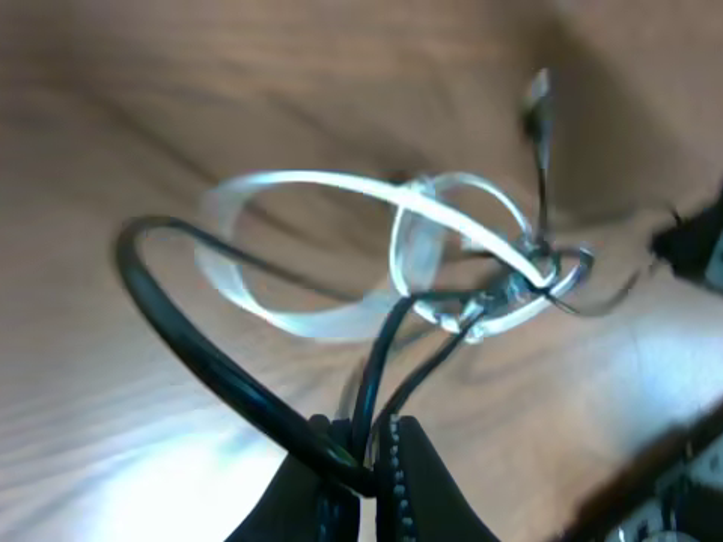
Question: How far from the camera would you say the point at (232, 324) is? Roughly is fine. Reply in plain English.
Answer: From where the picture was taken, the point at (232, 324) is about 291 millimetres away.

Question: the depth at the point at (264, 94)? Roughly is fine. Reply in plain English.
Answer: The distance from the camera to the point at (264, 94) comes out to 312 millimetres.

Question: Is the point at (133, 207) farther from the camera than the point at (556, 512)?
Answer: no

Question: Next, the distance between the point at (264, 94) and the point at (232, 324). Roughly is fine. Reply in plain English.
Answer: Measured in 3D, the distance from the point at (264, 94) to the point at (232, 324) is 147 millimetres.

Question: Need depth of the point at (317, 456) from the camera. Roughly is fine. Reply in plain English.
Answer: Measured from the camera, the point at (317, 456) is 74 millimetres away.

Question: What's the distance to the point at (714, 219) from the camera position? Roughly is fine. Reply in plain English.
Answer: From the look of it, the point at (714, 219) is 285 millimetres from the camera.

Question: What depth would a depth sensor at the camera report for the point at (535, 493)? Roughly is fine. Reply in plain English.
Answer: The distance from the camera to the point at (535, 493) comes out to 382 millimetres.

